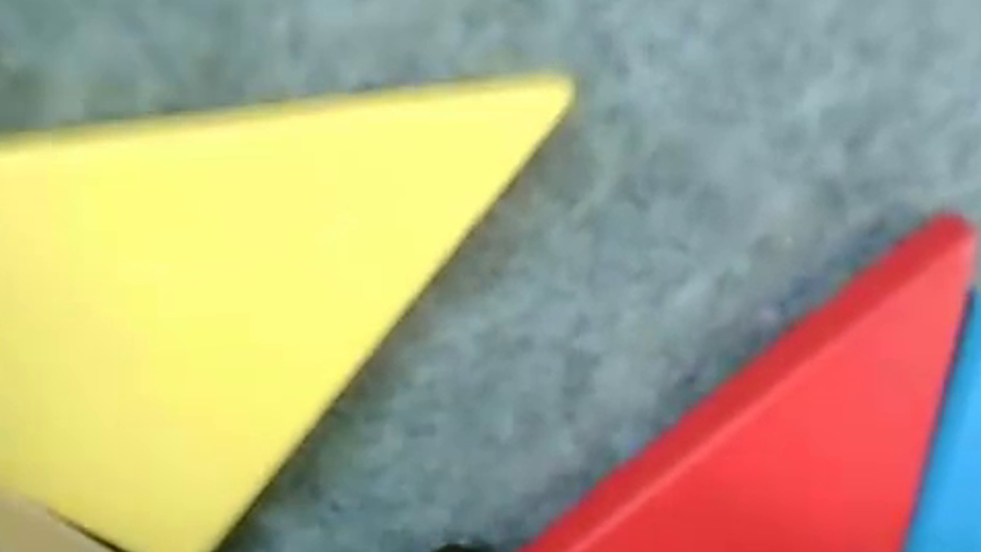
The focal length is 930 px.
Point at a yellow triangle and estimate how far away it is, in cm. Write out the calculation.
Position in the image: (116, 318)
Edge pixels: (196, 117), (246, 507)
Size in the image = √((246 - 196)² + (507 - 117)²) = 393 px
Actual size ≈ 4.0 cm
Depth = focal length · actual size / size in the image = 930 · 4.0 / 393 = 9.5 cm
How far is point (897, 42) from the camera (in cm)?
9.0
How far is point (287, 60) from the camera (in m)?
0.088
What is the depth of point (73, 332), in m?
0.090
